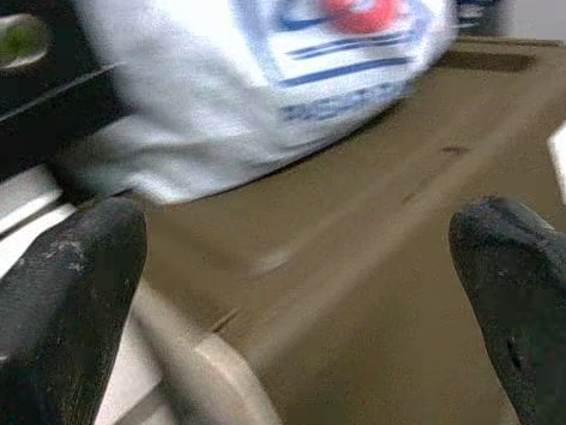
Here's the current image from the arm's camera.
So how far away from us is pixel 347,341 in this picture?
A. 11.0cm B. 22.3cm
B. 22.3cm
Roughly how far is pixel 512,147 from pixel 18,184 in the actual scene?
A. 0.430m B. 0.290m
B. 0.290m
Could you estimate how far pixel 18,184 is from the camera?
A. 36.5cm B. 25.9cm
B. 25.9cm
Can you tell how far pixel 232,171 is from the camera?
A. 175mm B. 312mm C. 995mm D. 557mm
B. 312mm
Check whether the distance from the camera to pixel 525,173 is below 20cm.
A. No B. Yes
A. No
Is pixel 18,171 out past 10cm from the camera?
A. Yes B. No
A. Yes
